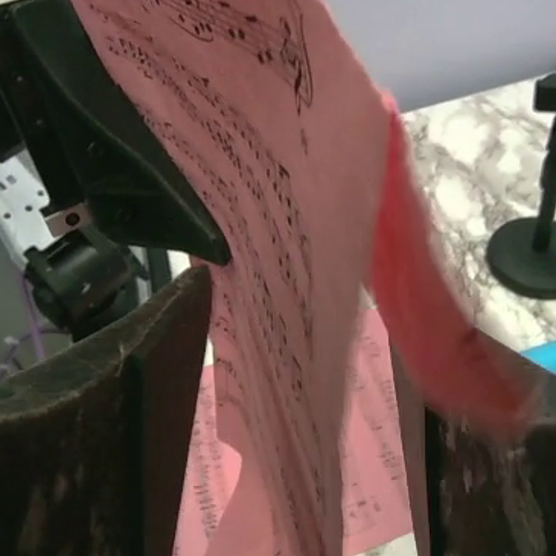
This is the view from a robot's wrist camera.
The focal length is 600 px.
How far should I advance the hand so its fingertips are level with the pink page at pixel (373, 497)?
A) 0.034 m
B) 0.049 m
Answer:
B
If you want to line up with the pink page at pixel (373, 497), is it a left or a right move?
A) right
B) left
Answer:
A
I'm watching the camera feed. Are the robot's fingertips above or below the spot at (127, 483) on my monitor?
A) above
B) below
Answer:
A
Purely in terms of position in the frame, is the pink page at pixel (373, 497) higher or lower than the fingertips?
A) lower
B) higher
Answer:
A
